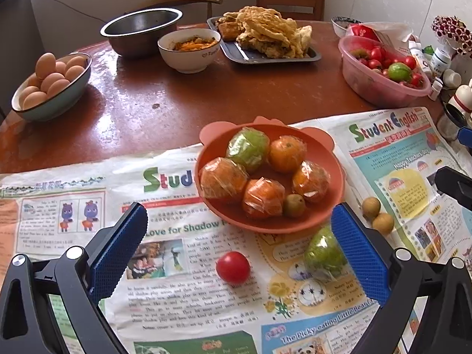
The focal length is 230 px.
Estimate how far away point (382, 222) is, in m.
0.196
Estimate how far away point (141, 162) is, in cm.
25.0
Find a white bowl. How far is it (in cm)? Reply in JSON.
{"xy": [185, 62], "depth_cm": 35.5}
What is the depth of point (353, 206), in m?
0.232
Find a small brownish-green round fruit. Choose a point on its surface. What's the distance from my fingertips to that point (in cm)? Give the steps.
Where the fingertips would meet: at (237, 204), depth ≈ 13.1 cm
Small brownish-green round fruit: at (294, 206), depth ≈ 20.8 cm
Forward = object depth - fingertip depth = 20.8 - 13.1 = 7.7 cm
Right of the fingertips ≈ 5.4 cm
Down from the fingertips ≈ 2.3 cm
Total distance = √(forward² + right² + down²) = √(7.7² + 5.4² + 2.3²) = 9.7 cm
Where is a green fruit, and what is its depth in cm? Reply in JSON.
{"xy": [400, 72], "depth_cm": 31.3}
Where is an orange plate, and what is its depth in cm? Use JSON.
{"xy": [214, 135], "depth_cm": 25.6}
